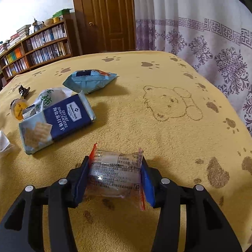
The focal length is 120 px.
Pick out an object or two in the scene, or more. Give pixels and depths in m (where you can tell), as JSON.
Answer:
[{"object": "table", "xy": [173, 135], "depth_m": 0.150}, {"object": "navy cracker pack", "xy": [59, 122], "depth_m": 0.144}, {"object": "clear red-edged snack packet", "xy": [115, 172]}, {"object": "light blue bag", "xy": [90, 79], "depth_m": 0.187}]

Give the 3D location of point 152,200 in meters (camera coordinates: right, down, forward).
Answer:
(0.019, 0.049, 0.066)

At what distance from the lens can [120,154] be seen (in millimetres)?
108

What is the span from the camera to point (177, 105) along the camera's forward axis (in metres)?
0.192

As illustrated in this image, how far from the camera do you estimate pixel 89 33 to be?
1.219 metres

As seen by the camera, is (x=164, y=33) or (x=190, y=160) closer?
(x=190, y=160)

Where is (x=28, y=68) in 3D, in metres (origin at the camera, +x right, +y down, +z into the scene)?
(-1.526, -0.938, 1.258)

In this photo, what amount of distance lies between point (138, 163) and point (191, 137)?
93 mm

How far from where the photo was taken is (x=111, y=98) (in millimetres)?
207

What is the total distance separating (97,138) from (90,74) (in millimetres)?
116

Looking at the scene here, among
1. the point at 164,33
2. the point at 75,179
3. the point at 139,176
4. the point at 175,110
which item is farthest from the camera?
the point at 164,33

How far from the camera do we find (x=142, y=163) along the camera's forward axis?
103mm

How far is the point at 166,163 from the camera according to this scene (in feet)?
0.411

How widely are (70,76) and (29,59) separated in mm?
1955

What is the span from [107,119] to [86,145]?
5.0 cm

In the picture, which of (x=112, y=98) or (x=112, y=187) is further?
(x=112, y=98)

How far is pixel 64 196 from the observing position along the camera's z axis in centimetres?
5.7

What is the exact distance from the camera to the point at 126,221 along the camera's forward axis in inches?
3.38
